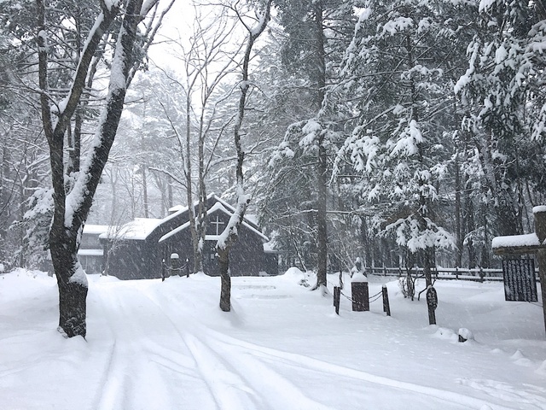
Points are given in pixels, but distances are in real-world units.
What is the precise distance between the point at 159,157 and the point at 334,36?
25.5m

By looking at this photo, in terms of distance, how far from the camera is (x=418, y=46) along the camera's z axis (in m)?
12.5

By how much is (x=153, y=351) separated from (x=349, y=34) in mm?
15183

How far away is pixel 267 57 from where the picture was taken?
2597 cm

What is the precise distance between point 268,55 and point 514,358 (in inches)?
803

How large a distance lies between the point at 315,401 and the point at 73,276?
5.29 m

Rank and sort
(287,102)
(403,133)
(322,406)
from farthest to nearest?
1. (287,102)
2. (403,133)
3. (322,406)

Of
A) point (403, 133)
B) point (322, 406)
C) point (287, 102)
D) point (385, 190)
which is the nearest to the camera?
point (322, 406)

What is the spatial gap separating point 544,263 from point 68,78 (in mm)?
13913

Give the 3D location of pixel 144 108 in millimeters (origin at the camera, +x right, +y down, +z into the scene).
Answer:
(-14488, -10830, 43938)

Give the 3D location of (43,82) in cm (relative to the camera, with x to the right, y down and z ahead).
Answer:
(-534, -286, 909)

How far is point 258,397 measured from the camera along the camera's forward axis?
479cm

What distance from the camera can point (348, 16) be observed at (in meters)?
16.9

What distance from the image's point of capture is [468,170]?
2320 centimetres

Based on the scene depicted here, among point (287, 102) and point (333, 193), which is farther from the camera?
point (333, 193)

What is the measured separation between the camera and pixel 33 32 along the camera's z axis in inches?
400

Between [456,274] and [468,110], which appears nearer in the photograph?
[468,110]

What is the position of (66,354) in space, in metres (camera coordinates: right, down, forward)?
(-3.29, 2.39, 6.23)

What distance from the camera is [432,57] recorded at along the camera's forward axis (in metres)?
12.9

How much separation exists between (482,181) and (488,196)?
462 cm

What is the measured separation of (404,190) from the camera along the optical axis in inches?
463

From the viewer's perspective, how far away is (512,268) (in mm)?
13188

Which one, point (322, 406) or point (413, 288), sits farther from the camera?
point (413, 288)
